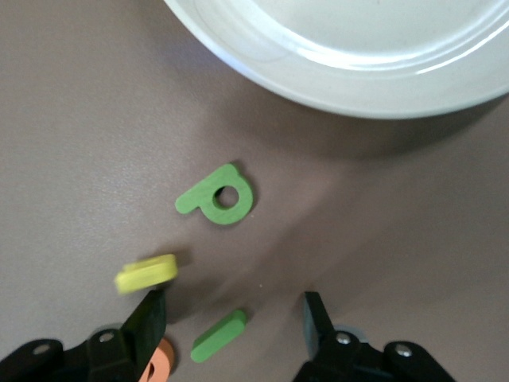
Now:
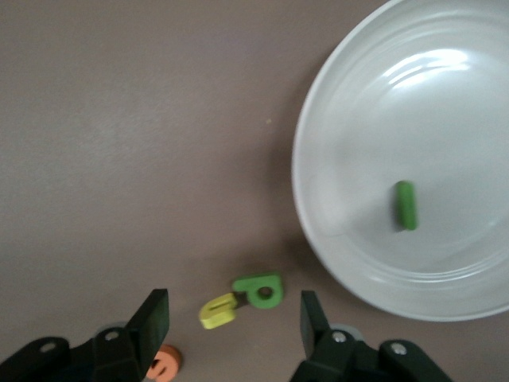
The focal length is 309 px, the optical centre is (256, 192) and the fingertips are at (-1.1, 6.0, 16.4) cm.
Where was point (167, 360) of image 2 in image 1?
[157, 357]
